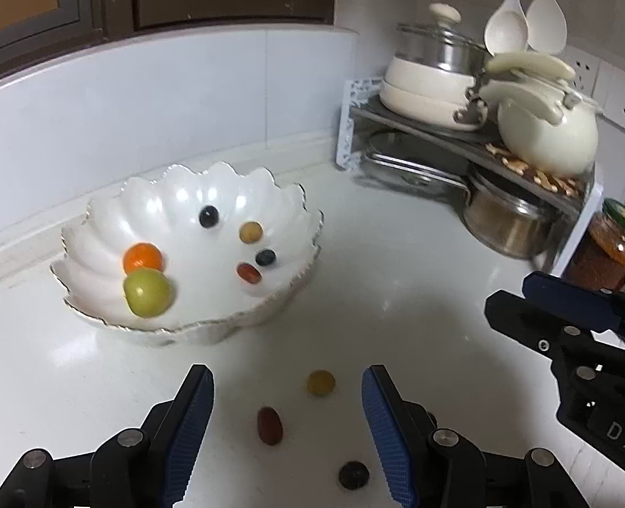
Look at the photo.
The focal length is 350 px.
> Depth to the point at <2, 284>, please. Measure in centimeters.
From the viewpoint of this photo, the point at <2, 284> is 32.9 centimeters away.
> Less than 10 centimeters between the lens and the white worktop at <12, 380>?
No
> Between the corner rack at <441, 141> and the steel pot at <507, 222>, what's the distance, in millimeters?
The straight-line distance between the corner rack at <441, 141> and the steel pot at <507, 222> is 143 millimeters.
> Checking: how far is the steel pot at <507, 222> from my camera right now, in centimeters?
Measured from the camera, the steel pot at <507, 222> is 42.2 centimeters away.
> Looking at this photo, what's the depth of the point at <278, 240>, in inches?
The point at <278, 240> lies at roughly 15.5 inches from the camera.
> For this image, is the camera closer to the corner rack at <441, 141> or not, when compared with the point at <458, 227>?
Yes
